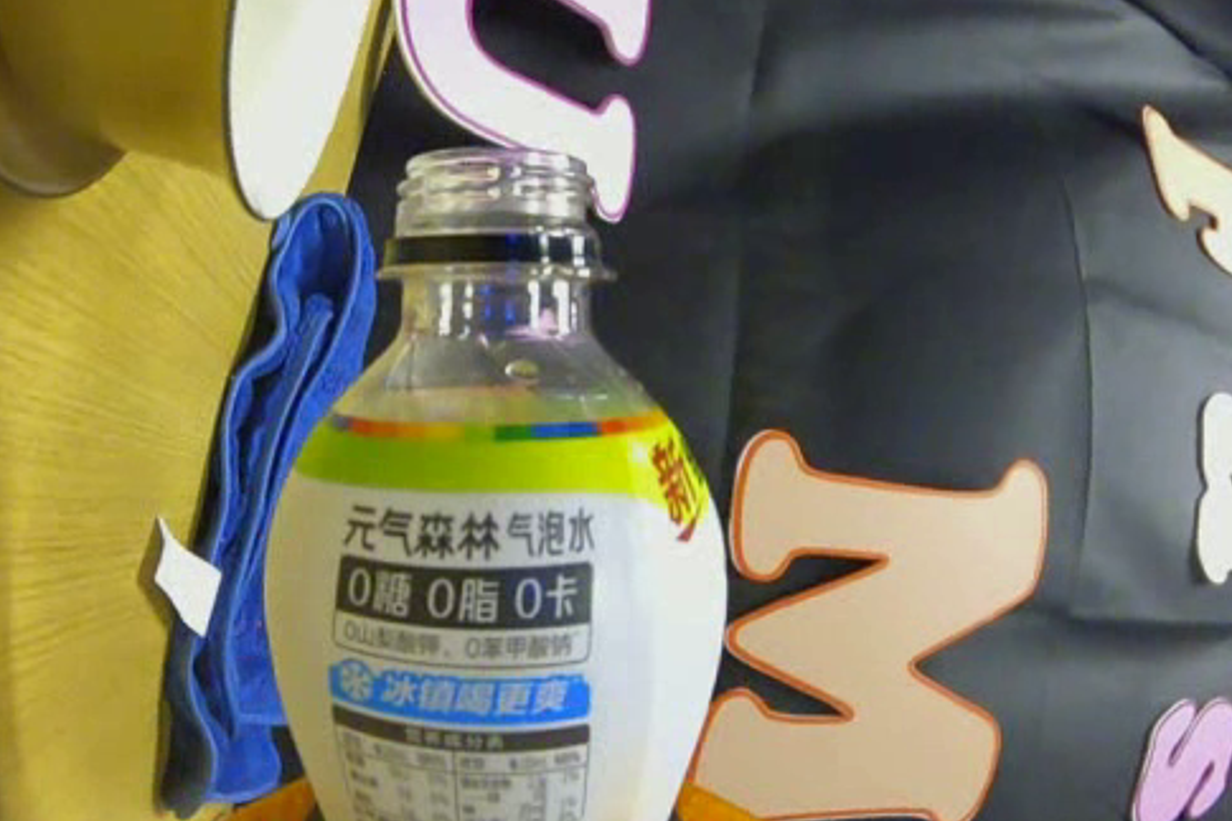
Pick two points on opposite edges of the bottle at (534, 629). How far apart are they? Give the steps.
Real span ≈ 5.3 cm
Edge pixels: (270, 629), (720, 629)
Span in pixels = 720 − 270 = 450 px
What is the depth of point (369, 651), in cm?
8.4
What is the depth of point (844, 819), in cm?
58.2
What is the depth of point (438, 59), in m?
0.567
